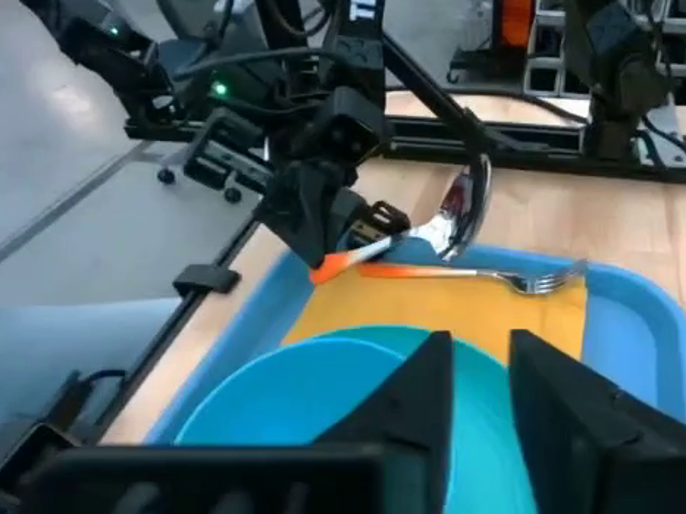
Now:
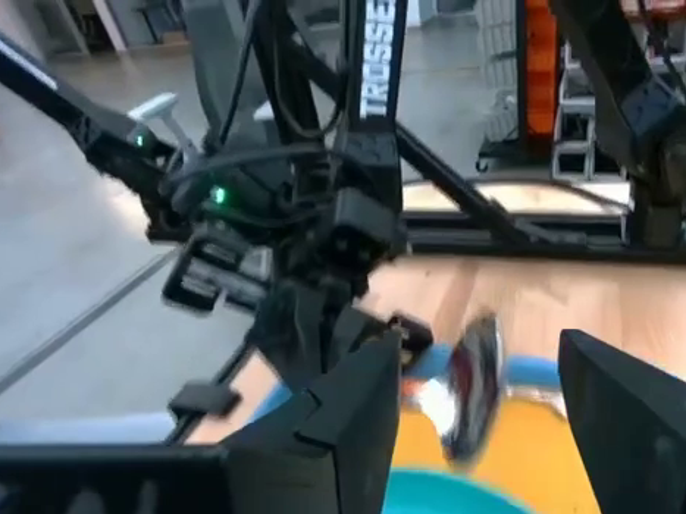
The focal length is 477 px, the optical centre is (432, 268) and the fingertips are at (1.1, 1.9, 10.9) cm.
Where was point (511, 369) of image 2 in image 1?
[475, 255]
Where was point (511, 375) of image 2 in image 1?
[475, 261]
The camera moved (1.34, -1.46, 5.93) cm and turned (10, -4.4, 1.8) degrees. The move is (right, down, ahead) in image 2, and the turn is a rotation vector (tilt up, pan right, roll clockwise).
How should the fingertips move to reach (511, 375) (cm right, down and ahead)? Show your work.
Same point in image 1: (475, 261)
Lens distortion: small
Without the rotation = (475, 261) rotated by (-10, 4.4, -1.8) degrees = (514, 343)
Disparity in y = 343 - 375 = -32 px
Pixels from centre = 343 - 268 = 75 px
Depth = (focal length × move down - pixels from centre × move ahead) / disparity = (477 × (-1.46) - 75 × 5.93) / (-32) = (-696.42 - 444.75) / (-32) = -1141.17 / (-32) = 35.7 cm
Right of the camera = (x - centre x) × depth / focal length = (511 - 432) × 35.7 / 477 = 5.9 cm
Down from the camera = (y - centre y) × depth / focal length = (375 - 268) × 35.7 / 477 = 8.0 cm
From the fingertips = (right, down, depth) - fingertips = (5.9, 8.0, 35.7) - (1.1, 1.9, 10.9) = (4.8, 6.1, 24.8) cm
Between the fingers? no
